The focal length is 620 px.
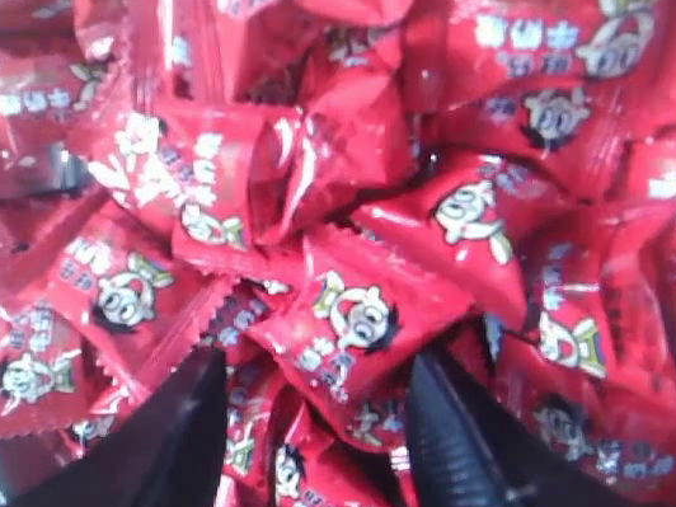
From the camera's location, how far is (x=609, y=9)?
0.087 meters

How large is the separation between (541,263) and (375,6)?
5.6 centimetres

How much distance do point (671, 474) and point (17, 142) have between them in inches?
5.91

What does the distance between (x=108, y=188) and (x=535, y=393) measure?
0.102m

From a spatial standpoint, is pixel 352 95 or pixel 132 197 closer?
pixel 352 95

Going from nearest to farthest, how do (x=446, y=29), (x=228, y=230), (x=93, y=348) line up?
(x=446, y=29), (x=228, y=230), (x=93, y=348)

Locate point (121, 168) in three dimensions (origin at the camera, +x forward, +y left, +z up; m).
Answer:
(0.135, 0.047, 0.019)

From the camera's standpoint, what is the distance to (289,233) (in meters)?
0.119

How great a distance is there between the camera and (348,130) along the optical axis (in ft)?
0.337

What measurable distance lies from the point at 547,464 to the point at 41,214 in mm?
127

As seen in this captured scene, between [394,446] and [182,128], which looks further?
[394,446]

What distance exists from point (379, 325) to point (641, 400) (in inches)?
1.89

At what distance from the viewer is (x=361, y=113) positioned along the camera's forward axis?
0.101m

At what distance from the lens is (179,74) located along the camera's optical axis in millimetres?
114

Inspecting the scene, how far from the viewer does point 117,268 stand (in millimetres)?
134

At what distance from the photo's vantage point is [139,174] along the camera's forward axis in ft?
0.437

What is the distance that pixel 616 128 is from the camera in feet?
0.369

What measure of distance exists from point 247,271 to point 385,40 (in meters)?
0.055

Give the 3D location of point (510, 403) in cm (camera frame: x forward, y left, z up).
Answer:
(13.1, -3.5, -3.0)

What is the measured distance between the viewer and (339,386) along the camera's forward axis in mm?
128

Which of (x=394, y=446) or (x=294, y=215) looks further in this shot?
(x=394, y=446)

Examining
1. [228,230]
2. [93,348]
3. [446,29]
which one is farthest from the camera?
[93,348]

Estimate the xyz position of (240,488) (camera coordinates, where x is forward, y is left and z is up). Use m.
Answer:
(0.151, 0.023, -0.056)
